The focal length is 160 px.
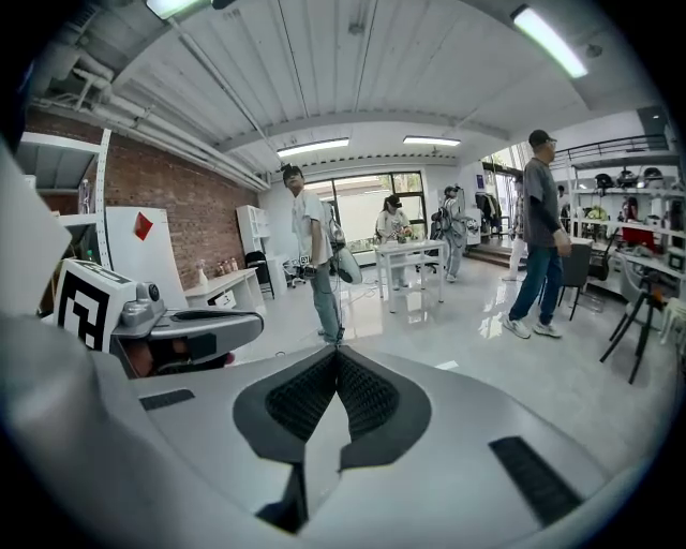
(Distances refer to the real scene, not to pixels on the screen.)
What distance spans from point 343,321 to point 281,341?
76.6 cm

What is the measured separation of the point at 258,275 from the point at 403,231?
2679mm

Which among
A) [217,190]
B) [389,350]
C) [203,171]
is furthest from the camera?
[217,190]

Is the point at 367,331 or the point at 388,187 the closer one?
the point at 367,331

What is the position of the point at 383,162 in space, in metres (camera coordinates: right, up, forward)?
(1.110, 2.787, 3.698)

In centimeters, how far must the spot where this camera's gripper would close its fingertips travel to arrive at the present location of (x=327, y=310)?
133.9

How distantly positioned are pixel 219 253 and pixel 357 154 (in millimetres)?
3700

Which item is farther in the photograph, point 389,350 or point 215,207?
point 215,207

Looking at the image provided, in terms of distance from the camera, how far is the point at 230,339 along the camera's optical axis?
0.416ft

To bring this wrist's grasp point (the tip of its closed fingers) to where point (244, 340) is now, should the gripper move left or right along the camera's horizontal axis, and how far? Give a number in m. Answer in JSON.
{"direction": "left", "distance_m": 0.087}

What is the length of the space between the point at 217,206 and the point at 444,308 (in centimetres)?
374.6

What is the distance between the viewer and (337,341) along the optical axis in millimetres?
1533

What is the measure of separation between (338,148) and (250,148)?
179.6 cm

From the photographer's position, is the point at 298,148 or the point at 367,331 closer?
the point at 367,331

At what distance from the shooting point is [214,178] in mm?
2166

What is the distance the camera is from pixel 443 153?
3.468m

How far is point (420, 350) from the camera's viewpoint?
1.235 m

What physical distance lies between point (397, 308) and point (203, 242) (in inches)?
112.86

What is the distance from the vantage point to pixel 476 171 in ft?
12.143

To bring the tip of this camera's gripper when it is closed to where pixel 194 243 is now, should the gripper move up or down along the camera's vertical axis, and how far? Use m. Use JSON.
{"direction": "up", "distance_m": 0.400}

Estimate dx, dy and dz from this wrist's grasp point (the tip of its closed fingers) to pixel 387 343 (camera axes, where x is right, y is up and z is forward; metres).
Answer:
(0.446, -0.642, 1.300)

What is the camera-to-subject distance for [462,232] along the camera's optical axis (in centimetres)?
226.1

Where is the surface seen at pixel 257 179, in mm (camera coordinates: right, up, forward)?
(-1784, 1941, 3015)

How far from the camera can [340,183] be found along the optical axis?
421.2cm

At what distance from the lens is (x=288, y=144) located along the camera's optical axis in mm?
2527

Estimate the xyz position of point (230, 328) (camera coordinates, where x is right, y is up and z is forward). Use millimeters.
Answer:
(-101, -55, 129)

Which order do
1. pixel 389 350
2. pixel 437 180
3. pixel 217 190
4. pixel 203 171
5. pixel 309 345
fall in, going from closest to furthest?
pixel 389 350, pixel 309 345, pixel 203 171, pixel 217 190, pixel 437 180
